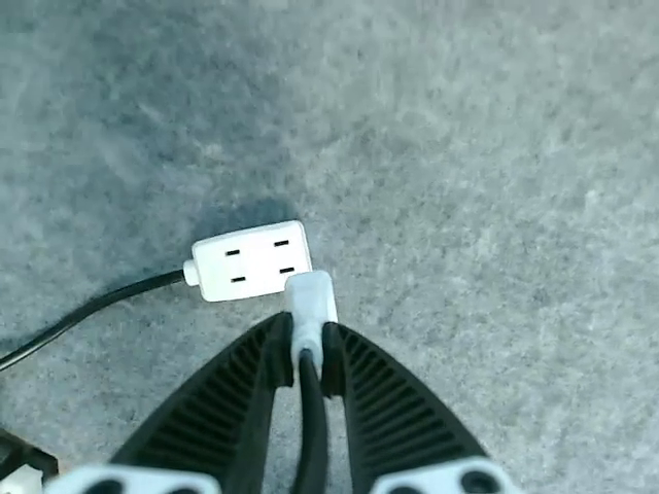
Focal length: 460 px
Input: I want to know how far point x=477, y=400 is from the outlet block located at x=248, y=260. Round it.
Output: roughly 5 inches
Input: From where this photo was taken, how far away is the outlet block located at x=248, y=260? Round it.
Output: roughly 8 inches
Input: which is deeper point x=77, y=259 or the plug located at x=310, y=296
Output: point x=77, y=259
Input: What is the distance between the camera and point x=283, y=331? Round it.
Output: roughly 5 inches
Input: Distance of point x=226, y=388 from the lens? Round it.
Output: roughly 4 inches
